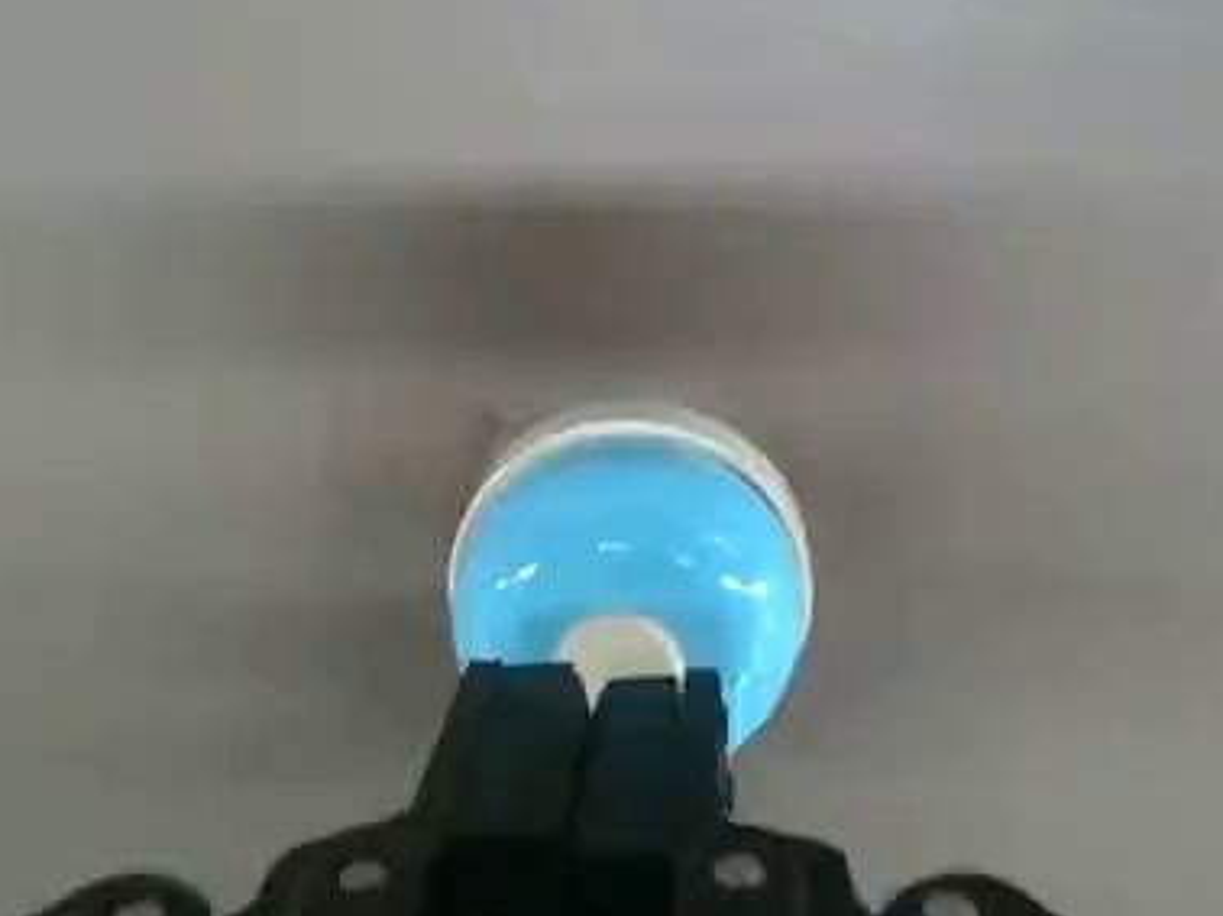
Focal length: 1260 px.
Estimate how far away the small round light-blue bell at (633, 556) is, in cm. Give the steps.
True span ≈ 6.0 cm
Endpoints: (470, 508), (811, 609)
Span in the image = √((811 - 470)² + (609 - 508)²) = 356 px
Distance from the camera = focal length · true span / span in the image = 1260 · 6.0 / 356 = 21.2 cm
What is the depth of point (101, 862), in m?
0.24
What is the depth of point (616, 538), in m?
0.20
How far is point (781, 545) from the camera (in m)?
0.21
